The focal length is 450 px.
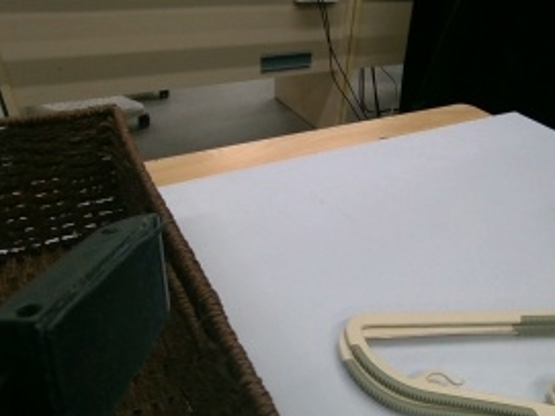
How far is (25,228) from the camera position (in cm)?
37.5

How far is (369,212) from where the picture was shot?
0.459 meters

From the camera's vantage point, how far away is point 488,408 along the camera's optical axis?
0.269 meters

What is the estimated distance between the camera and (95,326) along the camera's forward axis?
0.072 metres

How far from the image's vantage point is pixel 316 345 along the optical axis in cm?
31.9

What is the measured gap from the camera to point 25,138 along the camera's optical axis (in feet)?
1.119

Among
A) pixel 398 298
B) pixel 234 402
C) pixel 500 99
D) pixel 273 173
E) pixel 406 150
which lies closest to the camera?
pixel 234 402

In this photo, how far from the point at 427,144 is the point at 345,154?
127mm

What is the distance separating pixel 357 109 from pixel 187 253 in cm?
184.0

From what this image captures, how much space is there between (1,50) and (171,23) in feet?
1.525

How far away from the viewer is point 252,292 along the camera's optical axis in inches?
14.24

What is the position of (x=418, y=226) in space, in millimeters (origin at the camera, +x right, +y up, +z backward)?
(144, -19, -441)

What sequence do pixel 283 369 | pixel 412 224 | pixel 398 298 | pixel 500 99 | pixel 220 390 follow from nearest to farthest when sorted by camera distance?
1. pixel 220 390
2. pixel 283 369
3. pixel 398 298
4. pixel 412 224
5. pixel 500 99

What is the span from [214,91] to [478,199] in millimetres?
2049

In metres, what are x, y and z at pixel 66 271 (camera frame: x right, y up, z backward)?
(-0.034, -0.010, -0.075)

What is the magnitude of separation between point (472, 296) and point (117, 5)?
4.347ft

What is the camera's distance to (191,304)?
20.6 cm

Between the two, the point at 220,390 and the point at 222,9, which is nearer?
the point at 220,390

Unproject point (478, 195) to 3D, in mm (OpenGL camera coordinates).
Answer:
(232, 14, -493)

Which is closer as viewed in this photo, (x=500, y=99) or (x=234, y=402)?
(x=234, y=402)

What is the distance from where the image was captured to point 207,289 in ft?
0.632

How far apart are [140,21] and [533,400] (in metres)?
1.417

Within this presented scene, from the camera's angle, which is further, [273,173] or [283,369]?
[273,173]
